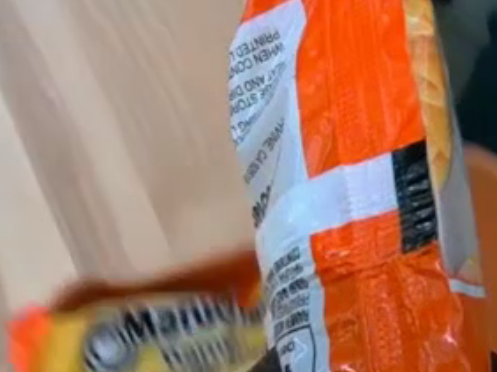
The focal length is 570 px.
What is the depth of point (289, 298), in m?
0.08
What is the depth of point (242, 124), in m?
0.09
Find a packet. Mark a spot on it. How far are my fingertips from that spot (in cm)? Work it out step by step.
Where the fingertips would meet: pixel (379, 363), depth ≈ 11.0 cm
Packet: pixel (341, 101), depth ≈ 7.9 cm
Forward = object depth − fingertip depth = 7.9 − 11.0 = -3.1 cm
Right of the fingertips ≈ -0.8 cm
Down from the fingertips ≈ -4.2 cm
Straight-line distance = √(forward² + right² + down²) = √((-3.1)² + (-0.8)² + (-4.2)²) = 5.3 cm
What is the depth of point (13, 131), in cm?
29.5
